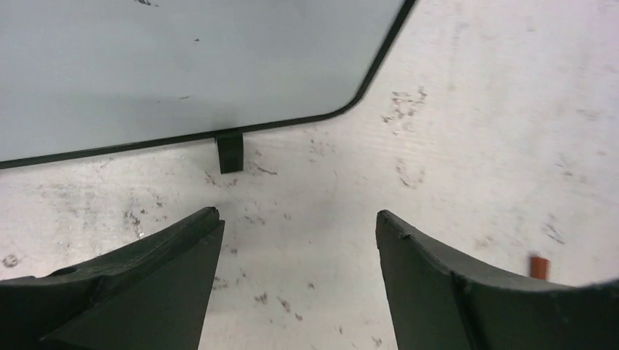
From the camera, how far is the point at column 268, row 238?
Somewhere near 20.0 centimetres.
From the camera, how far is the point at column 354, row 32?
Somewhere near 12.1 centimetres.
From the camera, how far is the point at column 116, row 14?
Somewhere near 9.0 centimetres.
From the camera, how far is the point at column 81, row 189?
Somewhere near 16.9 centimetres.
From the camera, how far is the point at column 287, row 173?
Somewhere near 19.9 centimetres.
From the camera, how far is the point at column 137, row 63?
Somewhere near 10.9 centimetres.
